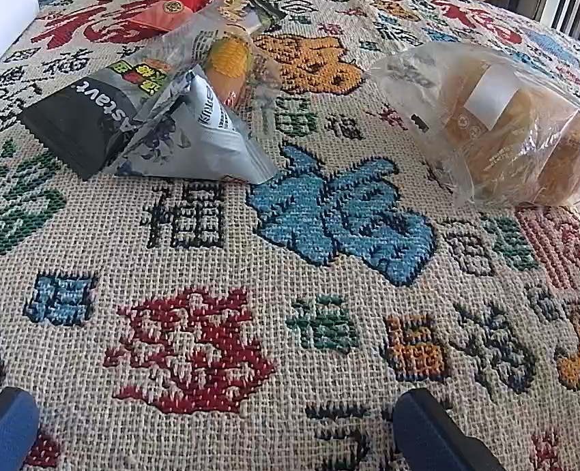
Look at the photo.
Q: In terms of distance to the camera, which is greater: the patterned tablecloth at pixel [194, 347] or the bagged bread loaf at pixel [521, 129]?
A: The bagged bread loaf
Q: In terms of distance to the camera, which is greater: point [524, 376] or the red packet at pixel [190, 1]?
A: The red packet at pixel [190, 1]
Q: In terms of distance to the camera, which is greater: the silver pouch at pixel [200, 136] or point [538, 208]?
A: Point [538, 208]
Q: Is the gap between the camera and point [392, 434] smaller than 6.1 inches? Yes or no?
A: Yes
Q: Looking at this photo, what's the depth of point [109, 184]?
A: 155 millimeters
